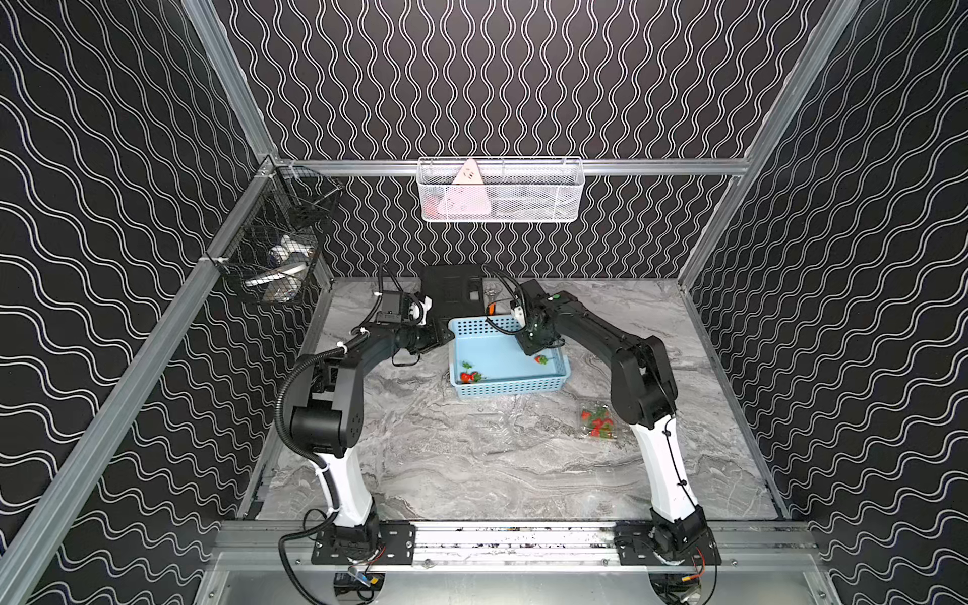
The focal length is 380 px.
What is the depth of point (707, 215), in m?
1.076
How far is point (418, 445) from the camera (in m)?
0.886
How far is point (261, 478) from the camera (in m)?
0.868
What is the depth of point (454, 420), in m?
0.930
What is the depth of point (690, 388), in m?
0.976
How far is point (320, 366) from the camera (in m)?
0.552
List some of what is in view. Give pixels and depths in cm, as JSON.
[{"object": "white items in mesh basket", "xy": [287, 261], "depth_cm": 86.6}, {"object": "black wire mesh basket", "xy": [270, 255], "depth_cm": 85.1}]
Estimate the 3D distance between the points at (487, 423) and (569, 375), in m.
0.231
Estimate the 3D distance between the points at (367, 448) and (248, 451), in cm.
27.5
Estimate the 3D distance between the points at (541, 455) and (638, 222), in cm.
71.6
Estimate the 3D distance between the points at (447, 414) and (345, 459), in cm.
40.6
